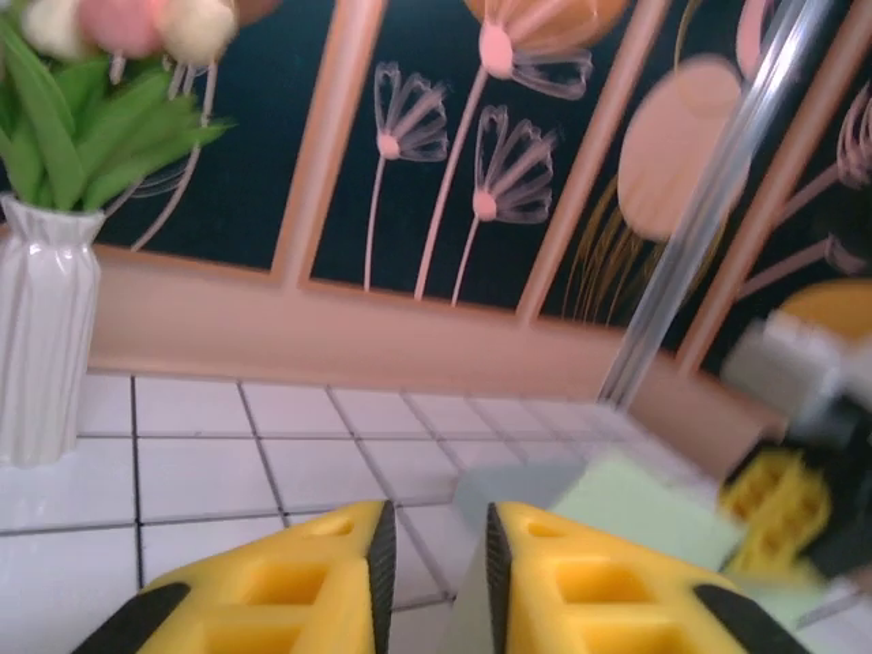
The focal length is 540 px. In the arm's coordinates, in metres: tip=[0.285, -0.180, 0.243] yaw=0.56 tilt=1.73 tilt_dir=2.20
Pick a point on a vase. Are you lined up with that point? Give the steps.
Vase: at (49, 269)
Going straight down, the gripper lands: below the image
Offset right in the image ~ -0.225 m
Offset up in the image ~ 0.242 m
Image right, in the arm's axes = (cos(yaw), sin(yaw)) = (cos(0.56), sin(0.56)) = (0.847, 0.531)
Image up, in the arm's axes = (-sin(yaw), cos(yaw)) = (-0.531, 0.847)
Move = offset right * image right + offset up * image up = -0.225 * (0.847, 0.531) + 0.242 * (-0.531, 0.847) = (-0.319, 0.085) m
Target = tip + move = (0.285, -0.180) + (-0.319, 0.085) = (-0.034, -0.095) m
Distance to move = sqrt((-0.319)**2 + 0.085**2) = 0.330 m
Lined up (within 0.02 m)? 0.330 >= 0.02, so no
